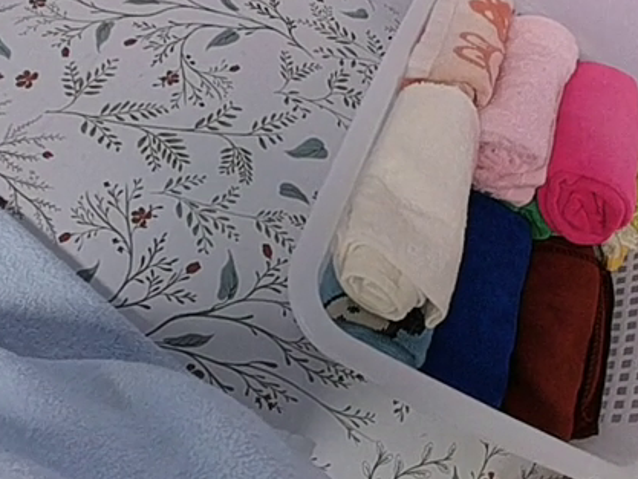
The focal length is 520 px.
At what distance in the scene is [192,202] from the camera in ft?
1.099

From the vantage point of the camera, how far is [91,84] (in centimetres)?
34.2

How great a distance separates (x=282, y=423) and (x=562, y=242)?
9.40 inches

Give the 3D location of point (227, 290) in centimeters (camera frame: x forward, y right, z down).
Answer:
(32.3, -5.7, 3.1)

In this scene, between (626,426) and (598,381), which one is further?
(598,381)

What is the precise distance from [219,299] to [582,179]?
243mm

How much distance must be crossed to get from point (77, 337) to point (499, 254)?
26.6 cm

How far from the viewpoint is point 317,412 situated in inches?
12.32

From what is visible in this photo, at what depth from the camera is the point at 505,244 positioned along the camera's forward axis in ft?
1.107

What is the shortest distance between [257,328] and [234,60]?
0.684ft

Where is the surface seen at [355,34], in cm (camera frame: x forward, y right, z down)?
(44.2, 3.2, -18.3)

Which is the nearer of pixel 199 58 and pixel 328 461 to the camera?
pixel 328 461

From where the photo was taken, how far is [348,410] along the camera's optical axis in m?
0.320

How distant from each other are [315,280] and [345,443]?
0.447 feet

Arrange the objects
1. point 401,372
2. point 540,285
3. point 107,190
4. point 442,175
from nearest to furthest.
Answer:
point 401,372
point 442,175
point 107,190
point 540,285

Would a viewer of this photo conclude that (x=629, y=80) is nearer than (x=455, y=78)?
No

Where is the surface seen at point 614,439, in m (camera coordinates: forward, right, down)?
(0.286, 0.194, 0.128)

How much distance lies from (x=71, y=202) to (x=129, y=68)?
0.378ft

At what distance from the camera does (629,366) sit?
1.027 feet

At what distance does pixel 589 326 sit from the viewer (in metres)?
0.330

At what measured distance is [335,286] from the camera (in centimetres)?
27.9

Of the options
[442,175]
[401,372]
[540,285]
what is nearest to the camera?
[401,372]

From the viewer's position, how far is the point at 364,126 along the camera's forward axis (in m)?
0.275
